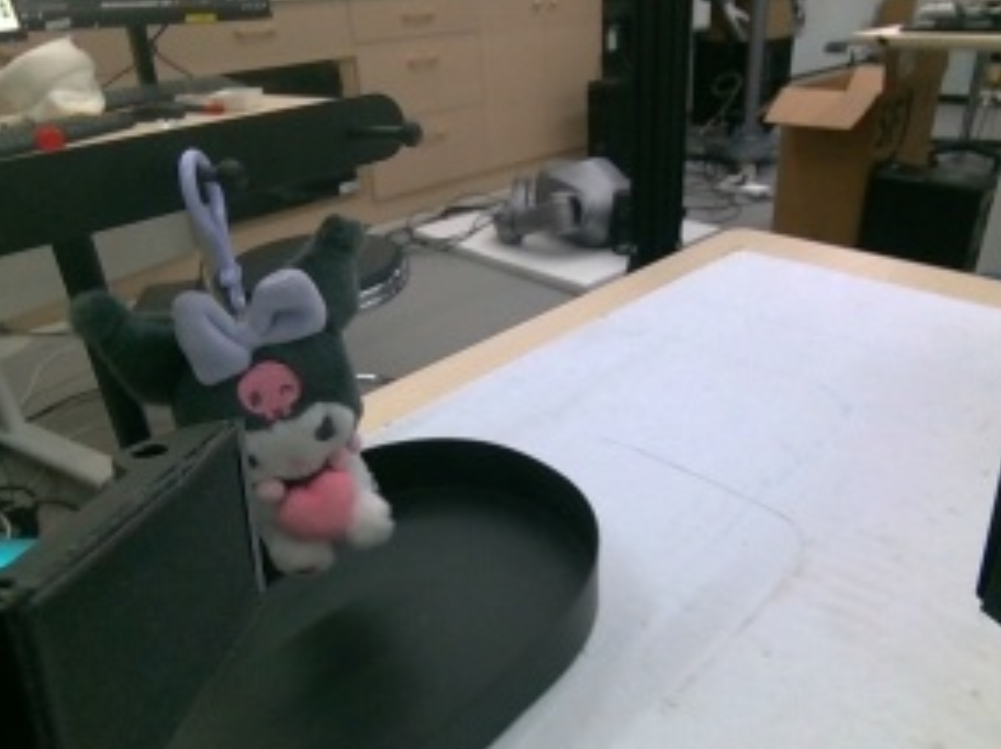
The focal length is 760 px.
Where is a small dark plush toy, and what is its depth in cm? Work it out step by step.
Pixel: (246, 362)
Opposite edges: (226, 305), (310, 572)
Apparent size = √((310 - 226)² + (572 - 305)²) = 280 px
Real size ≈ 10.0 cm
Depth = focal length · real size / apparent size = 760 · 10.0 / 280 = 27.1 cm
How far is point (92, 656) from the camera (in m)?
0.060
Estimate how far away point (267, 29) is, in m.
2.366
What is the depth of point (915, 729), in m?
0.264
